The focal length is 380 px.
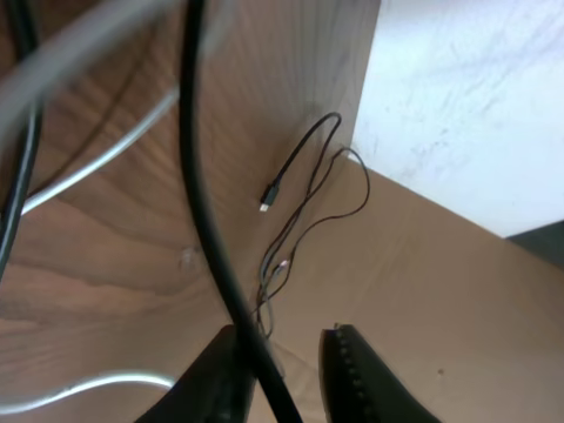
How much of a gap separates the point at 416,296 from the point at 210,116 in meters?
0.677

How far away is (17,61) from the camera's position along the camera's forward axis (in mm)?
94

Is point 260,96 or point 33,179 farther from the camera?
point 260,96

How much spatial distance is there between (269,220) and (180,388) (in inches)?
15.29

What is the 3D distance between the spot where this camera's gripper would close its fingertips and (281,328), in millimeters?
705

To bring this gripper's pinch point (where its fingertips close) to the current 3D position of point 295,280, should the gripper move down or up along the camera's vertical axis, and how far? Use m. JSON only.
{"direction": "down", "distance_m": 0.108}

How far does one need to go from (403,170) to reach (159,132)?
0.646m

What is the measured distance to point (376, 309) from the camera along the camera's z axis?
0.761m

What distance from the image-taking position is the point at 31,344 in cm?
15.9

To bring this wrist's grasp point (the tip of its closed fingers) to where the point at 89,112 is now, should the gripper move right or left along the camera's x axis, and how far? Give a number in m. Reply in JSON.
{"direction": "left", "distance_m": 0.062}

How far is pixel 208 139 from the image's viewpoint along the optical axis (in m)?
0.205

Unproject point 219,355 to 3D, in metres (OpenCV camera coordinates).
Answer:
(-0.013, 0.029, 0.077)

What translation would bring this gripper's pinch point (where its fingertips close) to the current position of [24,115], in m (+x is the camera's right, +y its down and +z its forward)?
(-0.070, -0.059, 0.008)

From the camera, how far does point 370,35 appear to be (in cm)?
42.1

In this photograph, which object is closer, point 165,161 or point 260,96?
point 165,161

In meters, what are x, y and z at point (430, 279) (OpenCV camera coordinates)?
(0.300, 0.136, 0.763)

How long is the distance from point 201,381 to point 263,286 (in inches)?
24.48

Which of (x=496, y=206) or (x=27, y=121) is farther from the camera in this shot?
(x=496, y=206)

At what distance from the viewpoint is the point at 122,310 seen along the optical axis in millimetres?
220

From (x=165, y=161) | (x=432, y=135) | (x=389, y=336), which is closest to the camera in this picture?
(x=165, y=161)

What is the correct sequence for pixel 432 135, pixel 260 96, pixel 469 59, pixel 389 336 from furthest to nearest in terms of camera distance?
pixel 389 336, pixel 432 135, pixel 469 59, pixel 260 96

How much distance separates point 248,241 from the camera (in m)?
0.408

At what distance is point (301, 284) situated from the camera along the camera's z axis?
2.575ft

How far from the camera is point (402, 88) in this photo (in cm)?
50.1

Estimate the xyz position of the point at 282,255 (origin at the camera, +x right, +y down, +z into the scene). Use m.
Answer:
(0.001, 0.080, 0.692)

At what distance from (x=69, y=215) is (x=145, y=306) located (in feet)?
0.407

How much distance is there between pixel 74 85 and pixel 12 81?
0.018 metres
